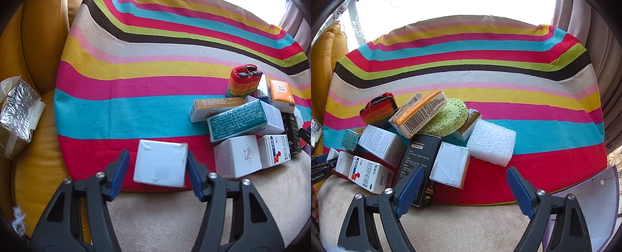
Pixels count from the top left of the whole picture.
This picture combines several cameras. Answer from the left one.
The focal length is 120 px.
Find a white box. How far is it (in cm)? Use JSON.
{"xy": [161, 163], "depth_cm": 9.9}
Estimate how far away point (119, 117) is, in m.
0.158
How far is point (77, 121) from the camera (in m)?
0.147
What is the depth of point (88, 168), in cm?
12.6
